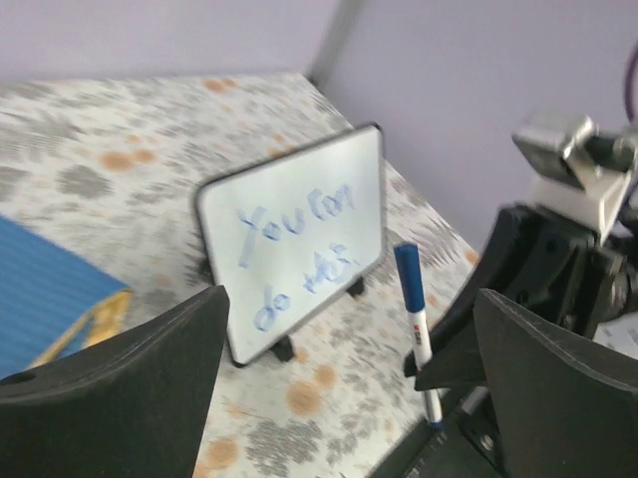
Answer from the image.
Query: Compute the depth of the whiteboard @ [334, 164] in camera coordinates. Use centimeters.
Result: 51.3 cm
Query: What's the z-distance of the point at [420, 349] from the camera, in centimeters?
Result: 24.5 cm
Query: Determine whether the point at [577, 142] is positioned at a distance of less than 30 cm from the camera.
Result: Yes
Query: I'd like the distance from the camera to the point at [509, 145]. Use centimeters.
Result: 78.1 cm
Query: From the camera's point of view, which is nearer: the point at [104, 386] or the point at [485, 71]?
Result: The point at [104, 386]
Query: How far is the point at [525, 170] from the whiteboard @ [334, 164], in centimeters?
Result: 45.6 cm
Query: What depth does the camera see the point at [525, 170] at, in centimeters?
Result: 77.5 cm
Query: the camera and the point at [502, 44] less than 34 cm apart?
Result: No
